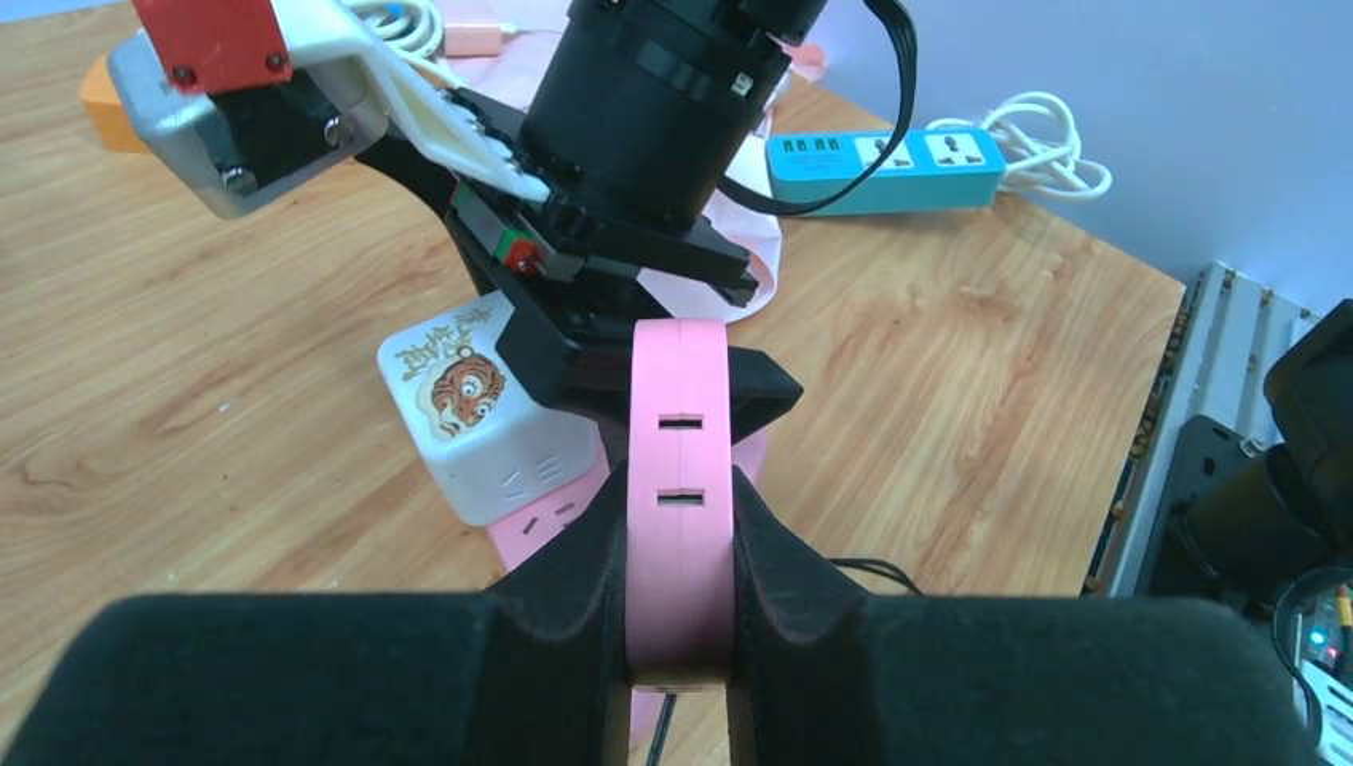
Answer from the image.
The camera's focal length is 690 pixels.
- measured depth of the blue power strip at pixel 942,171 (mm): 454
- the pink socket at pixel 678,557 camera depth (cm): 10
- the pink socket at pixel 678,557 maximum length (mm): 59
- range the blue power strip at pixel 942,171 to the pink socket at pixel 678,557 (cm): 43
